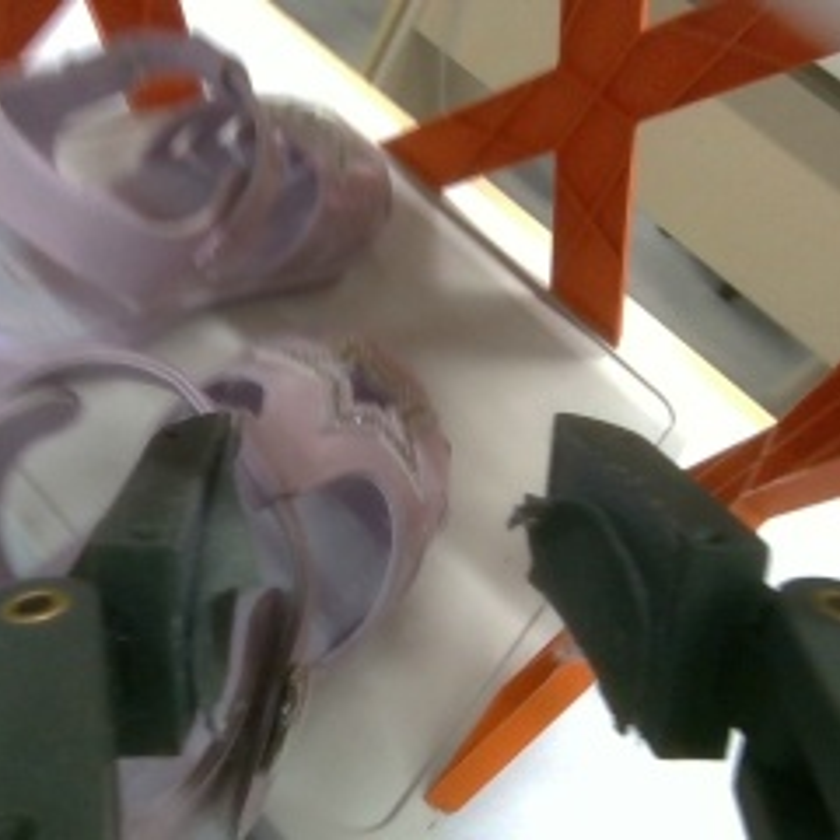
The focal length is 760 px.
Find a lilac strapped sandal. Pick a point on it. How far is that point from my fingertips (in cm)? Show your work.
Where the fingertips would meet: at (381, 464), depth ≈ 11.2 cm
Lilac strapped sandal: at (190, 236), depth ≈ 17.6 cm
Ahead = object depth - fingertip depth = 17.6 - 11.2 = 6.4 cm
Right of the fingertips ≈ -3.9 cm
Down from the fingertips ≈ -4.9 cm
Straight-line distance = sqrt(ahead^2 + right^2 + down^2) = sqrt(6.4^2 + (-3.9)^2 + (-4.9)^2) = 9.0 cm
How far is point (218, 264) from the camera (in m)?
0.187
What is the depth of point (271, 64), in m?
0.400
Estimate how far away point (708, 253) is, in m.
1.775
